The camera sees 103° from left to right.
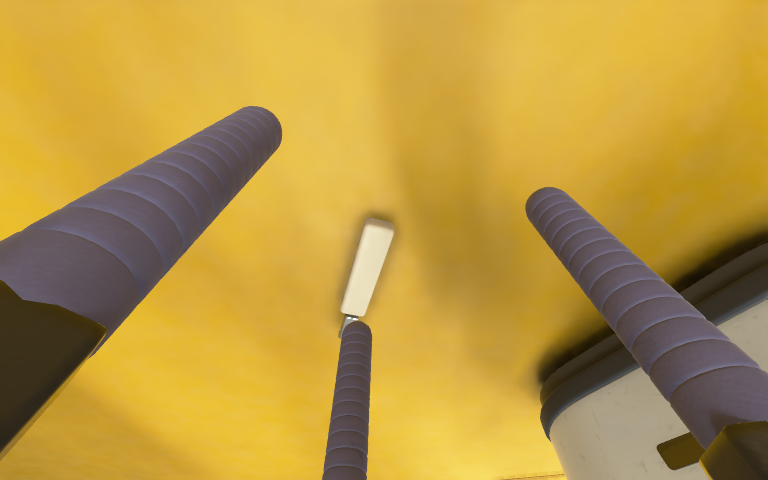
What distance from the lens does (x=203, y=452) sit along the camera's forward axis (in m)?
0.725

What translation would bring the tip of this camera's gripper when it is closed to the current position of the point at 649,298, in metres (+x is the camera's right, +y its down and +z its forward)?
(0.061, 0.018, -0.068)

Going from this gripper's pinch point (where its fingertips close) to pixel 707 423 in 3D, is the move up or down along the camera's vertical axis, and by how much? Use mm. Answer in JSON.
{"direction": "down", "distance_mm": 37}

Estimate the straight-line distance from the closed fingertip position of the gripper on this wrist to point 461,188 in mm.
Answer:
221

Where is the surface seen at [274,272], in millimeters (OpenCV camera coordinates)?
(-146, 43, 407)

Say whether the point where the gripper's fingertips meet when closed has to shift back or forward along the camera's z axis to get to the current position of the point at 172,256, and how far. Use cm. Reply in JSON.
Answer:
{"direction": "back", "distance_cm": 8.8}

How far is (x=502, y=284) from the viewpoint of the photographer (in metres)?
0.422

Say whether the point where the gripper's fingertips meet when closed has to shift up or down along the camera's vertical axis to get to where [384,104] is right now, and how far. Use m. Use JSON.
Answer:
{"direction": "up", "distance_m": 0.124}

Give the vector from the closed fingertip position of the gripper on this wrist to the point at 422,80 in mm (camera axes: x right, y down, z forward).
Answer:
(33, -141, 137)

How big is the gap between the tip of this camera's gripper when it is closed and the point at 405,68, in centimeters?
19.9

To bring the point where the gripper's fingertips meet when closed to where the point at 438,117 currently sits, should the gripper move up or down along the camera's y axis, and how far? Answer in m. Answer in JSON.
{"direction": "up", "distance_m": 0.115}

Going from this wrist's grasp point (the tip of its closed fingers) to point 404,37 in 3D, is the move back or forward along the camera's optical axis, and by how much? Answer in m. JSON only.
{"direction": "forward", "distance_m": 0.118}

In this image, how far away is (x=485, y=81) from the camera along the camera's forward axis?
0.278m

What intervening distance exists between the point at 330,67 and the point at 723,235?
501 millimetres

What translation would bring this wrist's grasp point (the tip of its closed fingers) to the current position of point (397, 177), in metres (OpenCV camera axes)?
(0.012, -0.064, 0.190)

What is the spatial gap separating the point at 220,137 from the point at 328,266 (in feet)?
1.093

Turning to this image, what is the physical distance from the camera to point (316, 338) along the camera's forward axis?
0.486 m

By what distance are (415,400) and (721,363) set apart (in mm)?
611

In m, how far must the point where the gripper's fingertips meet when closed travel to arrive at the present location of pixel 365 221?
0.210

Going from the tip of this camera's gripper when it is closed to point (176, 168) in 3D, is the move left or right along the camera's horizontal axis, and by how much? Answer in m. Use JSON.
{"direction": "left", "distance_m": 0.043}
